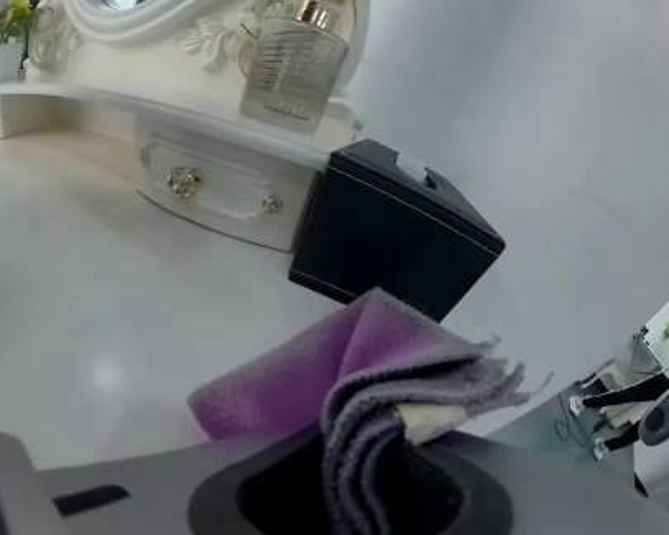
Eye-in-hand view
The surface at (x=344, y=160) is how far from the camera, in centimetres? 13.9 centimetres
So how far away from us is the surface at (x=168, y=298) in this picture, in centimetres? 14.1 centimetres
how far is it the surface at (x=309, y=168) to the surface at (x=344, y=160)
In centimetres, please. 3.8 centimetres
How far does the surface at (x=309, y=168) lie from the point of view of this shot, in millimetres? 169 millimetres
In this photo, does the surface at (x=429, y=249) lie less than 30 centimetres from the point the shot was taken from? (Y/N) Y
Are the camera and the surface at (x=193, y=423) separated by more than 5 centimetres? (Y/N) Y
